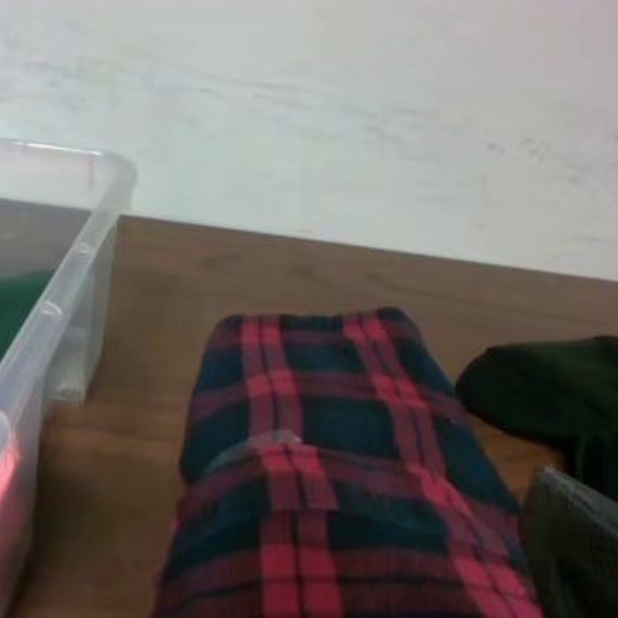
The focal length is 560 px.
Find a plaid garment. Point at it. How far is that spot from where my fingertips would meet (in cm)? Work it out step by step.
Where the fingertips would meet: pixel (244, 511), depth ≈ 9.5 cm
Plaid garment: pixel (347, 507), depth ≈ 23.0 cm
Forward = object depth - fingertip depth = 23.0 - 9.5 = 13.5 cm
Right of the fingertips ≈ 4.2 cm
Down from the fingertips ≈ 4.8 cm
Total distance = √(forward² + right² + down²) = √(13.5² + 4.2² + 4.8²) = 14.9 cm
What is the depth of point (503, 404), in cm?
38.0
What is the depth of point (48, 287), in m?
0.204
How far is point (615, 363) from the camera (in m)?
0.395
